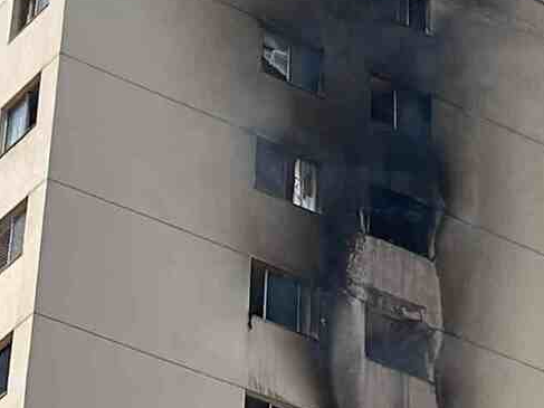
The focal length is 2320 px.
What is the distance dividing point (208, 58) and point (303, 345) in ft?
22.5

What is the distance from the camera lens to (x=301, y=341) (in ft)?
164

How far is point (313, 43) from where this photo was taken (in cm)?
5414

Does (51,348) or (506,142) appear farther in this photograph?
(506,142)

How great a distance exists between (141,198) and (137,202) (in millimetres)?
165

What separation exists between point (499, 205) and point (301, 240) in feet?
20.9

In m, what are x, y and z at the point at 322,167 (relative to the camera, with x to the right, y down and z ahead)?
(1.14, -0.84, 52.58)

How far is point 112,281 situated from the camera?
47.5 m

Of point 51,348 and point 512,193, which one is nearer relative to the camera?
point 51,348

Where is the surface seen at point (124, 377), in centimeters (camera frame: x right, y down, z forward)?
(-295, 347, 4663)

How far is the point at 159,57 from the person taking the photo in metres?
50.9

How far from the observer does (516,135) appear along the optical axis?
187ft

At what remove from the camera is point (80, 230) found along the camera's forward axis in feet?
156

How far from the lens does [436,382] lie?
51650mm

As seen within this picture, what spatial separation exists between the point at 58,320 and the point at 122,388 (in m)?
1.86

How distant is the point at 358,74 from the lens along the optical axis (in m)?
54.7

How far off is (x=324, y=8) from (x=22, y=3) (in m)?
7.22

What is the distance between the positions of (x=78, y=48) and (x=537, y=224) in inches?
501

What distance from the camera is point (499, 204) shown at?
5528 cm

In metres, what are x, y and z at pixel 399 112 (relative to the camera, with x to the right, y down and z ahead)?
(3.03, -2.18, 54.96)
